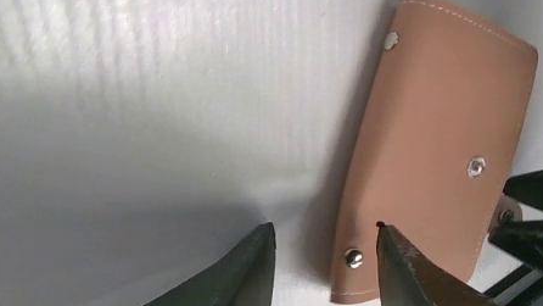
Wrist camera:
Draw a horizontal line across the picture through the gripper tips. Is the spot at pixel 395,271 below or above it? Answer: below
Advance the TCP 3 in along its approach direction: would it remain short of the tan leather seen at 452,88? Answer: no
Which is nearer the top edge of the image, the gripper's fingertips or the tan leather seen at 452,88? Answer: the tan leather seen at 452,88
